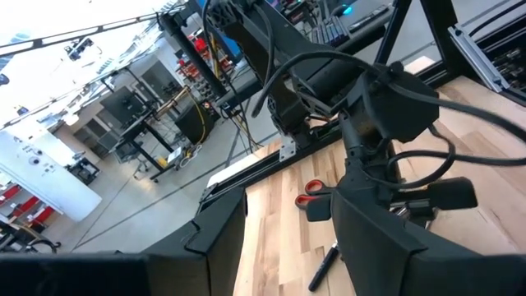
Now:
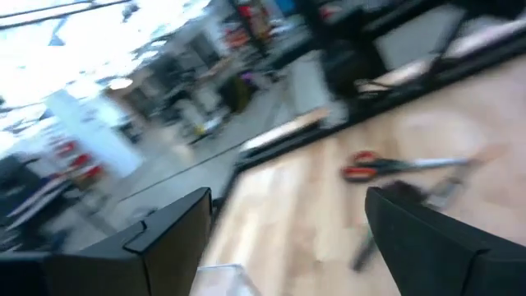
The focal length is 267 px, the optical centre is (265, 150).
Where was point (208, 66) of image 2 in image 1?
[164, 98]
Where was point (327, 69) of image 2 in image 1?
[275, 112]
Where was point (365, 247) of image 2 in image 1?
[319, 268]
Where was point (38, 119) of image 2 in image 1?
out of view
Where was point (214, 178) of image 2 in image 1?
[181, 211]
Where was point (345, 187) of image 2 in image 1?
[300, 215]
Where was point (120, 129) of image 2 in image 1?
[72, 168]
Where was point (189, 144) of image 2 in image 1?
[151, 178]
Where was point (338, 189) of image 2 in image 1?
[294, 218]
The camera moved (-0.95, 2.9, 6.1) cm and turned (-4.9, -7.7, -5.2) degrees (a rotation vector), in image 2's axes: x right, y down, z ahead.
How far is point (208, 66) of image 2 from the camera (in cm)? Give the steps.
Same point in image 1: (164, 98)
Lens distortion: small
With the camera's turn undone = (164, 98) rotated by (4.9, 7.7, 5.2) degrees = (208, 69)
Parallax in y = 69 − 66 = 3 px, too small to triangulate
Estimated depth ≈ 512.5 cm
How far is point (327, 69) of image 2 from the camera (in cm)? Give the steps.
Same point in image 1: (275, 112)
Lens distortion: small
With the camera's turn undone = (275, 112) rotated by (4.9, 7.7, 5.2) degrees = (316, 90)
Parallax in y = 90 − 69 = 21 px
Pixels from centre = 90 − 150 = -60 px
Depth = (focal length × move down − pixels from centre × move ahead) ÷ parallax = (267 × 2.9 − (-60) × 6.1) ÷ 21 = (774.3 − (-366)) ÷ 21 = 1140.3 ÷ 21 = 54.3 cm
